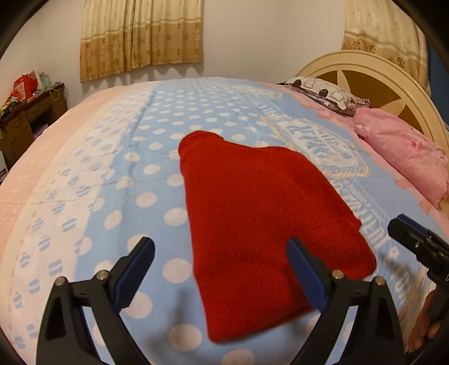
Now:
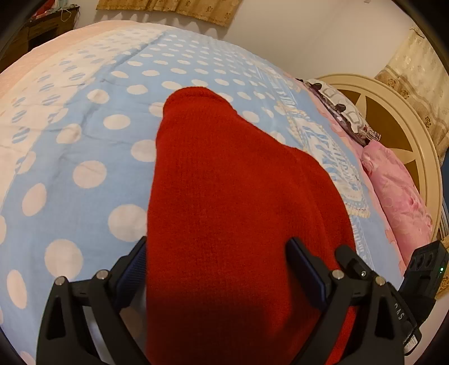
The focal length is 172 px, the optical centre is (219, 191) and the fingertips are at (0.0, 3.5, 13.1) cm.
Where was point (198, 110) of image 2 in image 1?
[197, 149]
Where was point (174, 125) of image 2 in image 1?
[187, 161]
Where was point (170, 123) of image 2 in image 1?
[184, 161]
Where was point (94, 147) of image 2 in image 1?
[144, 185]
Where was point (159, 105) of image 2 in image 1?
[175, 152]
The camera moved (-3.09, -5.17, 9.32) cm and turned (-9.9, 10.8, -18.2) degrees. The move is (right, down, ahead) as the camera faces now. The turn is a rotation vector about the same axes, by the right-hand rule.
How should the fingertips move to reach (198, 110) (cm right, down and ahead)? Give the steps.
Match in image 1: (197, 149)
Lens distortion: too large to triangulate
Depth ≈ 13.4 cm
Right of the camera ≈ -1.8 cm
Down from the camera ≈ -6.9 cm
From the fingertips = (right, down, depth) - fingertips = (-1.8, -6.9, 13.4) - (0.0, 3.5, 13.1) = (-1.8, -10.4, 0.3) cm
Would closing now pinch that exact spot? no
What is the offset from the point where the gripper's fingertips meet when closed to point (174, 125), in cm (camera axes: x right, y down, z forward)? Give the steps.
Match in image 1: (187, 161)
Lens distortion: too large to triangulate
Depth ≈ 12.1 cm
Right of the camera ≈ -3.4 cm
Down from the camera ≈ -5.0 cm
From the fingertips = (right, down, depth) - fingertips = (-3.4, -5.0, 12.1) - (0.0, 3.5, 13.1) = (-3.4, -8.5, -1.0) cm
Would closing now pinch that exact spot? no
